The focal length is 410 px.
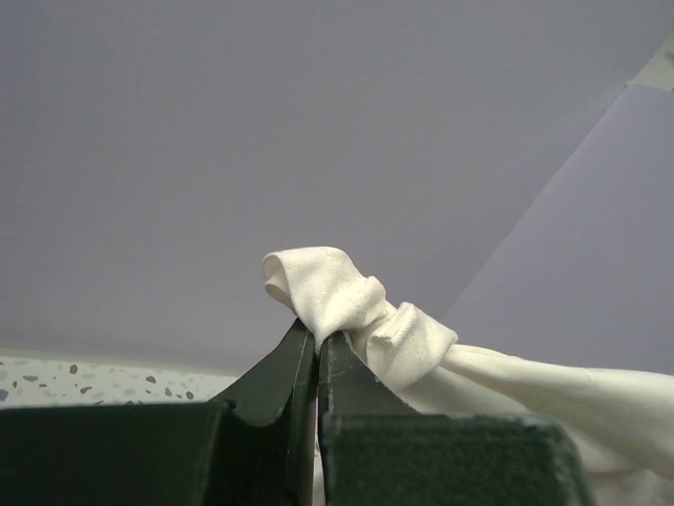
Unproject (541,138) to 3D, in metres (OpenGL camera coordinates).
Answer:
(0.405, 0.241, -0.833)

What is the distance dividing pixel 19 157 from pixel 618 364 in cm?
99.6

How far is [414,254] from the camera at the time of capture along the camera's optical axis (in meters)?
0.90

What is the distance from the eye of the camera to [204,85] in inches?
21.94

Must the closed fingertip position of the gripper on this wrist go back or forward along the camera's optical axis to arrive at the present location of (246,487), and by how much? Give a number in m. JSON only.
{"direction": "back", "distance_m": 0.101}

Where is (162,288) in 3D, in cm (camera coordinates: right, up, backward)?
(-32.0, -5.6, -72.2)

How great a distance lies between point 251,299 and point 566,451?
31.82 inches

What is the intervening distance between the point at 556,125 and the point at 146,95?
0.75 metres

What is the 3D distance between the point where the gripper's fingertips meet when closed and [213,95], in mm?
518

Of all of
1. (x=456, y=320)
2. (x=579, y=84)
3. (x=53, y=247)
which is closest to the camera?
(x=53, y=247)

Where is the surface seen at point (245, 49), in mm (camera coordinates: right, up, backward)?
(-132, 279, -548)

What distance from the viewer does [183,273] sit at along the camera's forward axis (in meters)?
0.72

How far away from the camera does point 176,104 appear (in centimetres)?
55.9

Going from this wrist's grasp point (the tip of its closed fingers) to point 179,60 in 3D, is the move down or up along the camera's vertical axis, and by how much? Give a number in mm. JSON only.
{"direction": "up", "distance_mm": 279}

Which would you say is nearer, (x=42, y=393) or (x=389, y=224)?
(x=42, y=393)

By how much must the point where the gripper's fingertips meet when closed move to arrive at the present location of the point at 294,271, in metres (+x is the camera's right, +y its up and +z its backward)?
(-0.008, 0.019, 0.014)

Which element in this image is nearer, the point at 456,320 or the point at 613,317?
the point at 613,317

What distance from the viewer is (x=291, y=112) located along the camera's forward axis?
0.62m

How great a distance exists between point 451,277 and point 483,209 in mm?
190

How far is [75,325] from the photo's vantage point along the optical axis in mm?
702

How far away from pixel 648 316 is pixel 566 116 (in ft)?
1.35

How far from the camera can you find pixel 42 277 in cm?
63.4

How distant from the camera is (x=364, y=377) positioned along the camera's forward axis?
8.9cm

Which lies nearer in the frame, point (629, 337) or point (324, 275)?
point (324, 275)

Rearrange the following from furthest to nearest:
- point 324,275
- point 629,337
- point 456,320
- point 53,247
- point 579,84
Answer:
point 456,320 > point 579,84 > point 629,337 > point 53,247 > point 324,275

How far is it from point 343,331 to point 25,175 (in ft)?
2.00

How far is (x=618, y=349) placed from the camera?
739 millimetres
